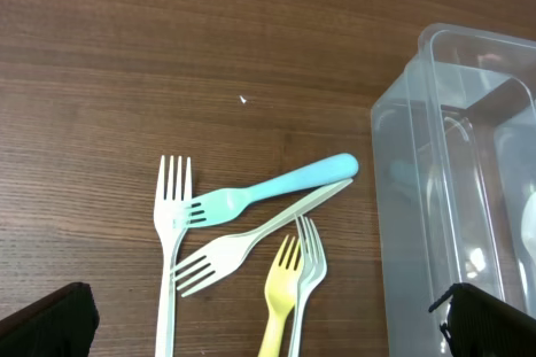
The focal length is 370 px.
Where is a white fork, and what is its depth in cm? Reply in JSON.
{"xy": [166, 207], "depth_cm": 27.4}
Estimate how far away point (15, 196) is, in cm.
25.6
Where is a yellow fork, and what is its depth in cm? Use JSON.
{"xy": [285, 272], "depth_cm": 27.8}
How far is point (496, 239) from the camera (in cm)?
33.3
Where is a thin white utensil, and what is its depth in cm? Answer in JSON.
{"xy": [212, 262], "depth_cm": 26.9}
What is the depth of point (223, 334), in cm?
25.7
